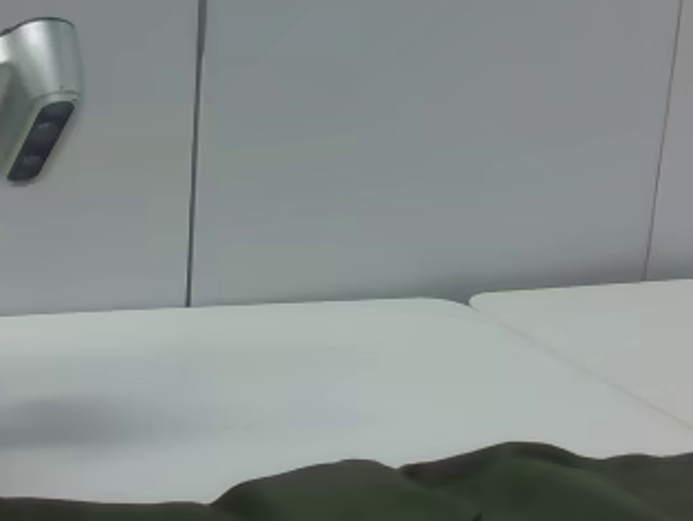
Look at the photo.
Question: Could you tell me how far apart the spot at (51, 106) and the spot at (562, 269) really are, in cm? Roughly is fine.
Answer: Roughly 57 centimeters in a straight line.

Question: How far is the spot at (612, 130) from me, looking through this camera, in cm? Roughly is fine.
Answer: Roughly 103 centimeters from the viewpoint.

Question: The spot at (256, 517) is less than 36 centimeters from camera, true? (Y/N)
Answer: N

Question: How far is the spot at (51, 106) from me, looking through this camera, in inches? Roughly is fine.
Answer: I'd estimate 23 inches.

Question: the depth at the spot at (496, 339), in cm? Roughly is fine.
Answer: Estimated at 90 centimeters.

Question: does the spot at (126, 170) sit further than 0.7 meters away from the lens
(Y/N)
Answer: Y

